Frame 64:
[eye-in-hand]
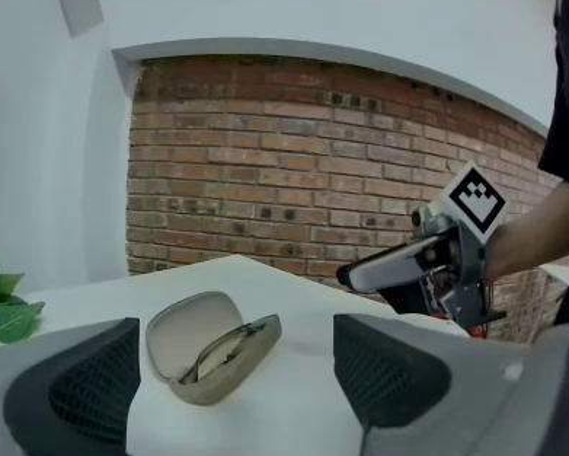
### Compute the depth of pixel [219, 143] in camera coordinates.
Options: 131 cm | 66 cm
66 cm

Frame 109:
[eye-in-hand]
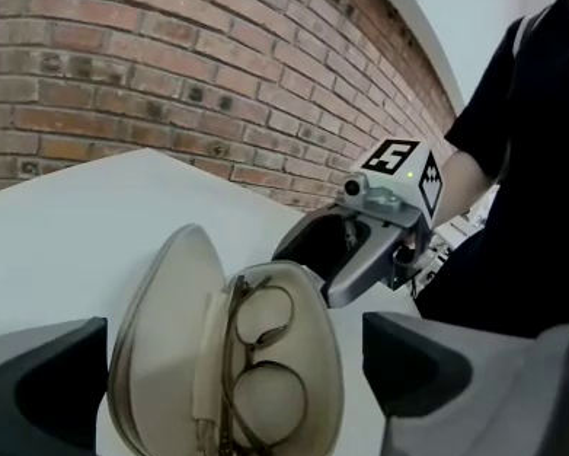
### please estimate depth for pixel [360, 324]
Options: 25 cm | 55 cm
25 cm

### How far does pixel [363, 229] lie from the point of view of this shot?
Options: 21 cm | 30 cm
21 cm

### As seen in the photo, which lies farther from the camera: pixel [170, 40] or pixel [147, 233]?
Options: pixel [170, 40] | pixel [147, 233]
pixel [170, 40]

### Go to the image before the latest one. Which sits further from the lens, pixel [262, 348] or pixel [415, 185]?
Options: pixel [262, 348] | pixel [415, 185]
pixel [415, 185]

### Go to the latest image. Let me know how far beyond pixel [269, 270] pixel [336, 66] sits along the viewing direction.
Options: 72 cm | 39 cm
39 cm

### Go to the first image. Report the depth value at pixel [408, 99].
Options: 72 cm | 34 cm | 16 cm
72 cm

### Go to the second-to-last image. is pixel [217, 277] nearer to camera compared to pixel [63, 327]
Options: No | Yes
No

